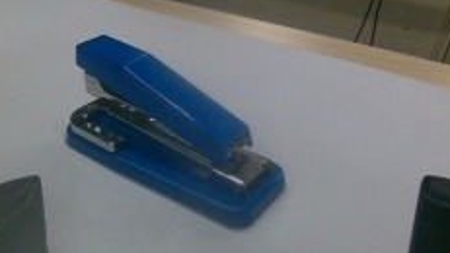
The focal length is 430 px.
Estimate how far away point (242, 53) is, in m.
0.37
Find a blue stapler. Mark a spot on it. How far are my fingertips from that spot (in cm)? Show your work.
Where the fingertips would meet: at (221, 191), depth ~ 11.2 cm
Blue stapler: at (152, 129), depth ~ 23.5 cm
Ahead = object depth - fingertip depth = 23.5 - 11.2 = 12.3 cm
Right of the fingertips ~ -2.8 cm
Down from the fingertips ~ -2.7 cm
Straight-line distance = sqrt(ahead**2 + right**2 + down**2) = sqrt(12.3**2 + (-2.8)**2 + (-2.7)**2) = 12.9 cm
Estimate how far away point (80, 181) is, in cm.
23.6
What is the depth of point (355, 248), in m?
0.20
